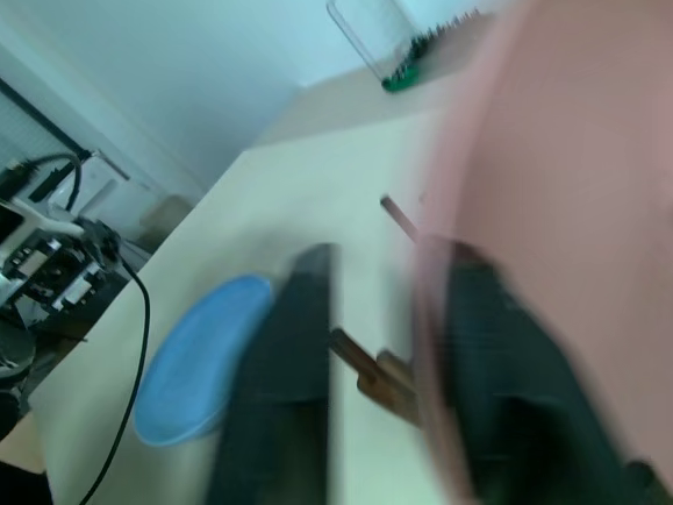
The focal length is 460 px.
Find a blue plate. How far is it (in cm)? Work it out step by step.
Pixel: (185, 389)
Opposite edges: (162, 445), (233, 279)
Size in the image = √((233 − 162)² + (445 − 279)²) = 181 px
True size ≈ 18.3 cm
Distance from the camera = focal length × true size / size in the image = 460 × 18.3 / 181 = 46.5 cm
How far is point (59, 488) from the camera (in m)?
0.513
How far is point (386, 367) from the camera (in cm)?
26.2
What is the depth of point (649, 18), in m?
0.144
